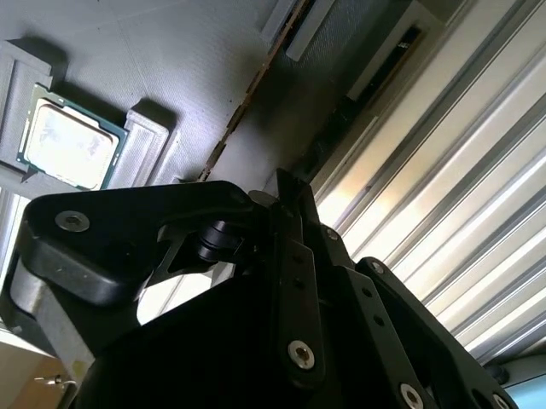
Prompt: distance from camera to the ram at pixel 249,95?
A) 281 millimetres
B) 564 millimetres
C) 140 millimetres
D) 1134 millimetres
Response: C

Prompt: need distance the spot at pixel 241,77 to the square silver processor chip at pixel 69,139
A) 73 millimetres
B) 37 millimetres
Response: A

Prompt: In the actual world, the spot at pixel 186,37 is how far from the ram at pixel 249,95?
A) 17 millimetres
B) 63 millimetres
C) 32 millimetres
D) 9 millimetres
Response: C

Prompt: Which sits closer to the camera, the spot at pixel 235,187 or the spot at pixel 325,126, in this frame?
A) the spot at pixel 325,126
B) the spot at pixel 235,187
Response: B

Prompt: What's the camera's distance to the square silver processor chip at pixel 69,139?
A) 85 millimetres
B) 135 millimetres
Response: B

